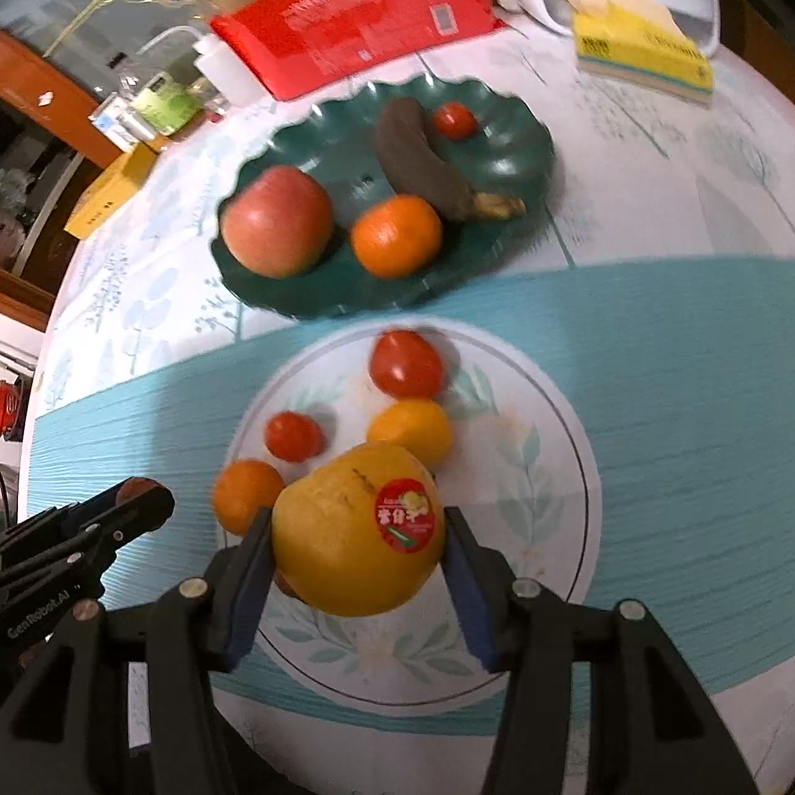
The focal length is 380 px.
(1) Give your best guess for how wide the large yellow fruit near <350, 540> is. In inches, please.
Solution: Just about 2.1 in.
(2) I want the one farther from the camera, the large yellow fruit near <350, 540> or the white plate near <542, 423>.
Solution: My answer is the white plate.
